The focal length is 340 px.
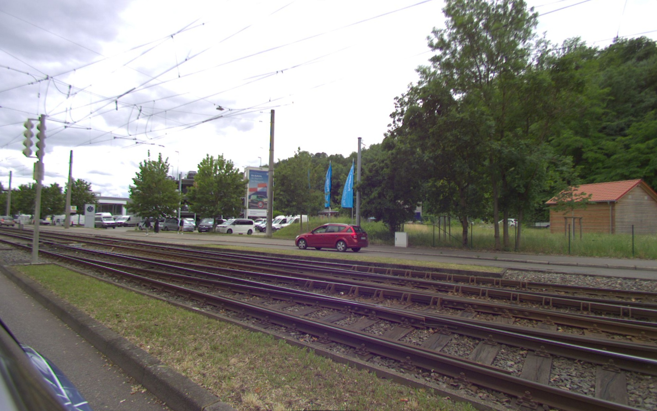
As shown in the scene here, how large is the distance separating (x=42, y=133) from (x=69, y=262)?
14.2 feet

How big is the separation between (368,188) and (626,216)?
21515 millimetres

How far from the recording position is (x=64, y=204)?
5526 cm

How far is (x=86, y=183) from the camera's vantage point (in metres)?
57.3

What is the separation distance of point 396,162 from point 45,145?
1689 cm

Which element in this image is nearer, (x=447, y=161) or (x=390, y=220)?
(x=447, y=161)

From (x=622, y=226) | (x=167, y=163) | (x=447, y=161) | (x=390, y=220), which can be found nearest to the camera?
(x=447, y=161)

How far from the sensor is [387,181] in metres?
23.4

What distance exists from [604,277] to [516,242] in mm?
11903

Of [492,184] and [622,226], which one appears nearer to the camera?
[492,184]

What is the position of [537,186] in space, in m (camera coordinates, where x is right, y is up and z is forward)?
(11.69, 0.96, 18.63)

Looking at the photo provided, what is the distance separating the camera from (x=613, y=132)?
4705 centimetres

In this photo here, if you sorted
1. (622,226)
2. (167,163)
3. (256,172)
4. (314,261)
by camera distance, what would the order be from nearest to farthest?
(314,261)
(622,226)
(167,163)
(256,172)

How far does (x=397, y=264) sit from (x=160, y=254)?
9.87 metres

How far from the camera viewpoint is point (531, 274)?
983cm

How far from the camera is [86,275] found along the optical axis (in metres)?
8.51

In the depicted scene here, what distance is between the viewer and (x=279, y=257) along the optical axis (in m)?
14.1

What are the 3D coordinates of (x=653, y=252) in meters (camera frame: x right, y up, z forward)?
(15.88, -2.24, 16.44)

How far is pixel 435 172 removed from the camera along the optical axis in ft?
63.6

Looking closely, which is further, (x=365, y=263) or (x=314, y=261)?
(x=314, y=261)

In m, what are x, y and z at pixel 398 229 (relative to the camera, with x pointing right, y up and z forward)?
(5.40, -1.76, 24.47)

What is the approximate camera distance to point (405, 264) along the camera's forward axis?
37.2 feet

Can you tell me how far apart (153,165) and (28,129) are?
34.6 m
